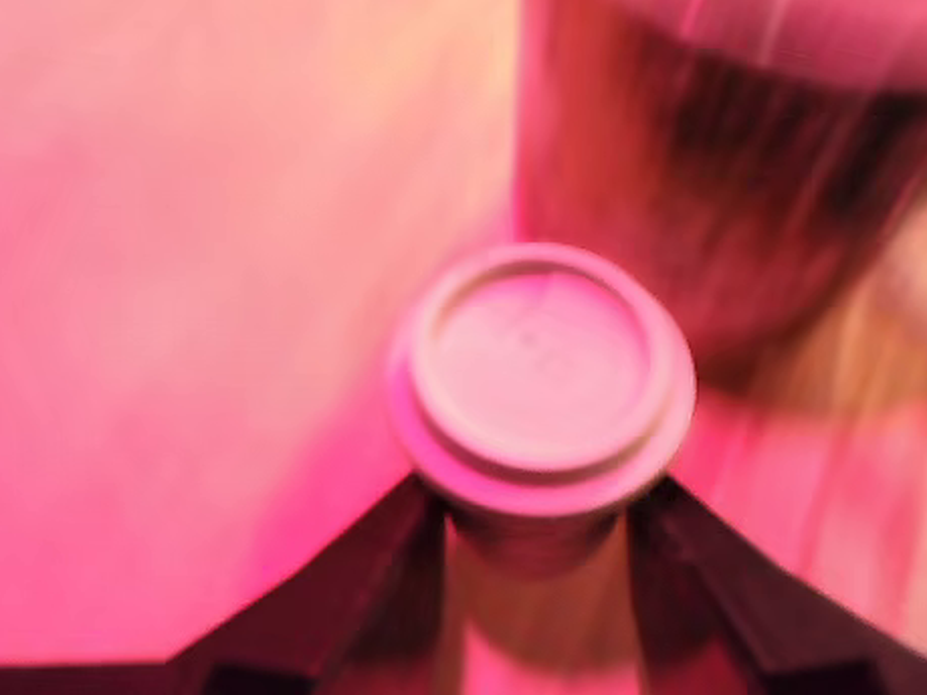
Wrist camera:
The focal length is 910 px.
<question>Determine the physical width of the pale beige coffee capsule at pixel (540, 370).
A: 5.2 cm
B: 3.1 cm</question>
<answer>B</answer>
<question>Tell me the distance from the viewpoint to the pale beige coffee capsule at pixel (540, 370).
A: 4.9 cm
B: 9.5 cm</question>
<answer>B</answer>
